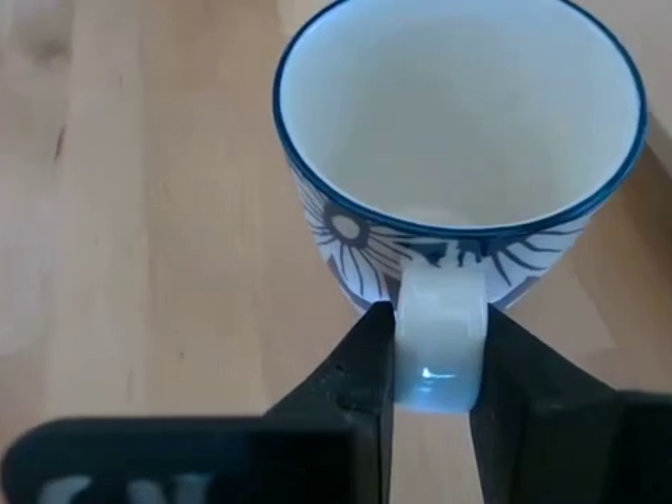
Q1. How far is point [256, 53] to point [214, 381] in mm? Just the number.
A1. 206

Q2. In three-dimensional space, how far apart are point [228, 214] and point [531, 160] in mm? Just the number.
A2. 156

Q3. distance camera point [328, 130]
(Unit: mm) Just the number.
A3. 129

Q4. What distance is point [202, 374] from the camera at in mm? Just the number.
A4. 201

Q5. I'd like the distance from the camera to point [256, 53]. (Unit: mm) Just the number.
A5. 296

Q6. How far away does point [228, 214] sit from the point where this was shot in mm? Just the number.
A6. 239

